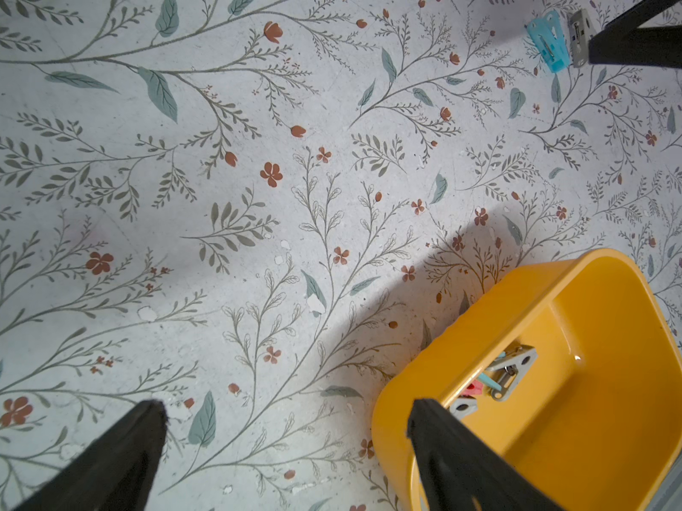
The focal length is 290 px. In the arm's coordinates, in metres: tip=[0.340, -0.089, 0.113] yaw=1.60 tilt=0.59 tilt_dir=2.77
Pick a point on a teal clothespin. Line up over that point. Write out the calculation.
Teal clothespin: at (543, 29)
Going straight down, the gripper lands at: (261, 338)
Offset right in the picture: about 0.284 m
Offset up in the picture: about 0.275 m
Picture right, in the arm's axes = (cos(yaw), sin(yaw)) = (cos(1.60), sin(1.60)) = (-0.029, 1.000)
Picture up, in the arm's axes = (-sin(yaw), cos(yaw)) = (-1.000, -0.029)
Move = offset right * picture right + offset up * picture up = 0.284 * (-0.029, 1.000) + 0.275 * (-1.000, -0.029) = (-0.283, 0.276) m
Target = tip + move = (0.340, -0.089) + (-0.283, 0.276) = (0.057, 0.187) m
Distance to move = sqrt((-0.283)^2 + 0.276^2) = 0.395 m
Already lined up (within 0.02 m)? 0.395 >= 0.02, so no
